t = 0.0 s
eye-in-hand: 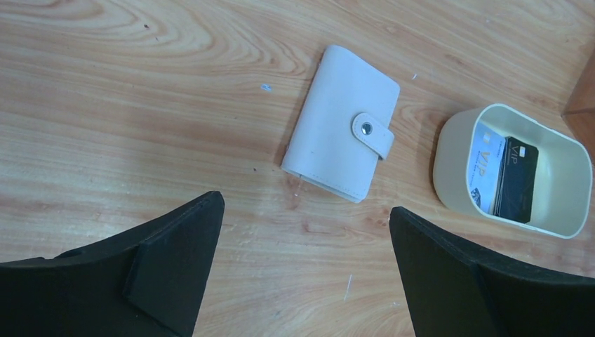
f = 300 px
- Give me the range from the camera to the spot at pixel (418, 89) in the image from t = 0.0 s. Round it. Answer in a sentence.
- The camera's distance to the spot at pixel (418, 89) in the image from t = 0.0 s comes out to 11 inches.
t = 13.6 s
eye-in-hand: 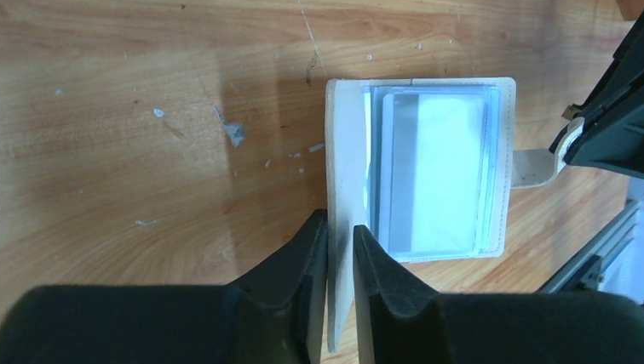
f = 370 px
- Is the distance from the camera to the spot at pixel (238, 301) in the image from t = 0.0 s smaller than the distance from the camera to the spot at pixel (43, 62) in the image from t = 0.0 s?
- no
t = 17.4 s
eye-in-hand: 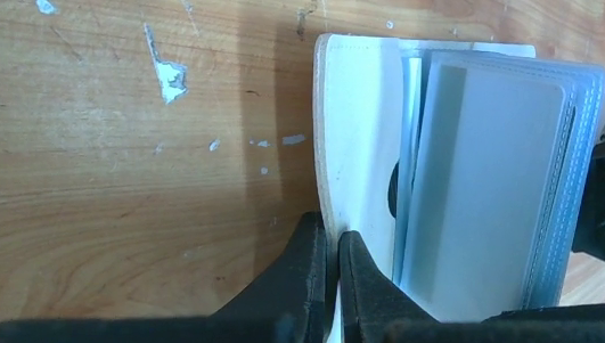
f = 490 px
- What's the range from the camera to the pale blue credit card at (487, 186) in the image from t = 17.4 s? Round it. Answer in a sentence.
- The depth of the pale blue credit card at (487, 186) in the image from t = 17.4 s is 6 inches.
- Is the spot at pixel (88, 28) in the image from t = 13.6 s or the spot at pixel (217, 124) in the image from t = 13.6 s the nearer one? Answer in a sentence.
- Of the spot at pixel (217, 124) in the image from t = 13.6 s and the spot at pixel (88, 28) in the image from t = 13.6 s, the one nearer the lens is the spot at pixel (88, 28) in the image from t = 13.6 s.
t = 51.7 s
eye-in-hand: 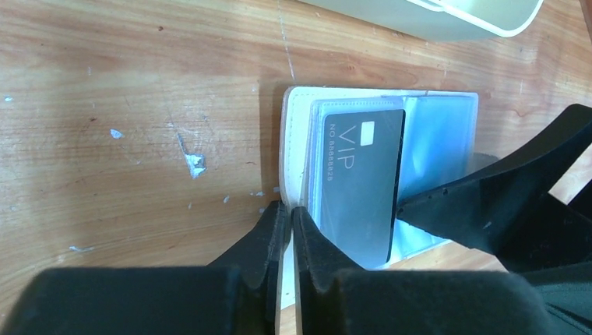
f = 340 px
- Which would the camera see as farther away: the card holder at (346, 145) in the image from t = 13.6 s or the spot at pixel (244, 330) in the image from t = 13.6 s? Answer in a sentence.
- When the card holder at (346, 145) in the image from t = 13.6 s and the spot at pixel (244, 330) in the image from t = 13.6 s are compared by camera distance, the farther is the card holder at (346, 145) in the image from t = 13.6 s.
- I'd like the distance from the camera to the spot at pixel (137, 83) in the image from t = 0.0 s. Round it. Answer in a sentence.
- The image puts the spot at pixel (137, 83) in the image from t = 0.0 s at a depth of 8 inches.
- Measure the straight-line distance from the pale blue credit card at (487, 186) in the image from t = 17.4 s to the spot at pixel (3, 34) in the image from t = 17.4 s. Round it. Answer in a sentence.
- distance from the pale blue credit card at (487, 186) in the image from t = 17.4 s to the spot at pixel (3, 34) in the image from t = 17.4 s is roughly 5 inches
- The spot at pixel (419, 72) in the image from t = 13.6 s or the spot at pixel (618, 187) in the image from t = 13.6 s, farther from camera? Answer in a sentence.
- Comparing how far the spot at pixel (419, 72) in the image from t = 13.6 s and the spot at pixel (618, 187) in the image from t = 13.6 s are from the camera, the farther is the spot at pixel (618, 187) in the image from t = 13.6 s.
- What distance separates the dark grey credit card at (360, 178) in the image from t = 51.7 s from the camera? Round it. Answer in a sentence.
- The camera is separated from the dark grey credit card at (360, 178) in the image from t = 51.7 s by 6 inches.
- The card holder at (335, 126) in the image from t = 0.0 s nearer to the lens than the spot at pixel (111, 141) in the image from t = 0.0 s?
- no
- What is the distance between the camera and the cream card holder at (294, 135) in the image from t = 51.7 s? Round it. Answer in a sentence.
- The cream card holder at (294, 135) in the image from t = 51.7 s appears at a camera distance of 6 inches.
